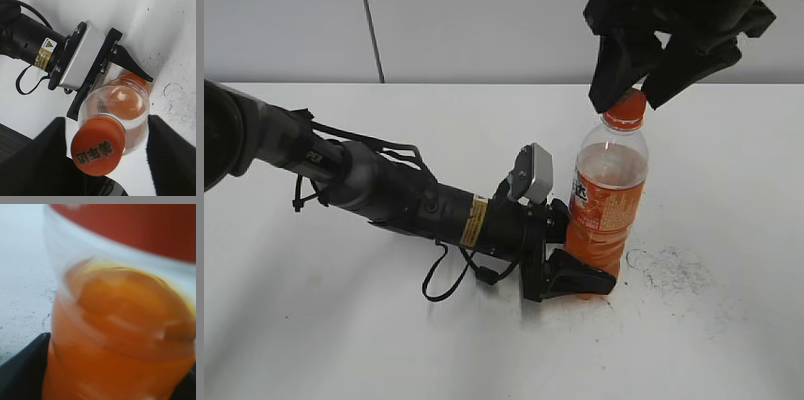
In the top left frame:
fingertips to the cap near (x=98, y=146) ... 19 millimeters
